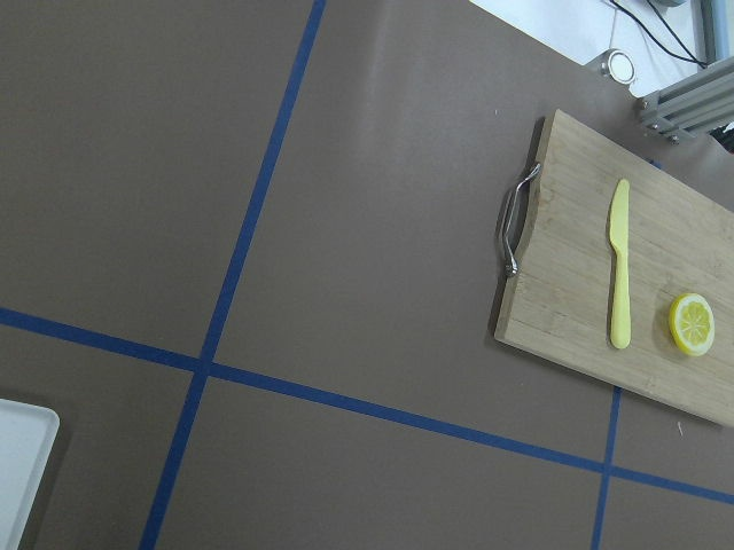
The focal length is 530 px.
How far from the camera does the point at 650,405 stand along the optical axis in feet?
1.821

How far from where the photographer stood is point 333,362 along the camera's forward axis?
1.401 feet

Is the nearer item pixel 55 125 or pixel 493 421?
pixel 55 125

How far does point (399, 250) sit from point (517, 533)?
27.5cm

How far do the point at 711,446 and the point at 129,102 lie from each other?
0.664 meters

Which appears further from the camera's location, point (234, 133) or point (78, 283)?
point (234, 133)

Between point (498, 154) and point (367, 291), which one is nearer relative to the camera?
point (367, 291)

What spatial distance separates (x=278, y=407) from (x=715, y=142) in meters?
0.595

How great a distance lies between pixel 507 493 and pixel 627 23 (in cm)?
66.9

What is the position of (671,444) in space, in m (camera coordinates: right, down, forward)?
(0.320, 0.175, 0.561)

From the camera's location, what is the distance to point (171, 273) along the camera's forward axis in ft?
1.270

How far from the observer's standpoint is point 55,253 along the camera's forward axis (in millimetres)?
360

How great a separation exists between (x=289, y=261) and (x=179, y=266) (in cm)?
8.2

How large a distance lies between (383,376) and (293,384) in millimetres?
77

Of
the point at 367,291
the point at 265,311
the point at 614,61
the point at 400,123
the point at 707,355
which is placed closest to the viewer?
the point at 265,311

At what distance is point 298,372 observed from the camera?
415 mm

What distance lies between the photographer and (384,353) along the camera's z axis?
0.445m

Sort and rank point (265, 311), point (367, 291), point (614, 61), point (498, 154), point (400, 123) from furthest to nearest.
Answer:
point (614, 61) > point (498, 154) > point (400, 123) > point (367, 291) > point (265, 311)

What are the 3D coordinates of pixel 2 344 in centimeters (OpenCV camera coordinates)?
(-23.5, 4.3, 34.3)

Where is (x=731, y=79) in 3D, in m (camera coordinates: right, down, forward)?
(0.343, -0.188, 0.500)

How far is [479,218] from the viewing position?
0.496 m

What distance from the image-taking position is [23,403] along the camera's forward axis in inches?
13.39

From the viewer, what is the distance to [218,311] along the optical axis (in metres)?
0.397
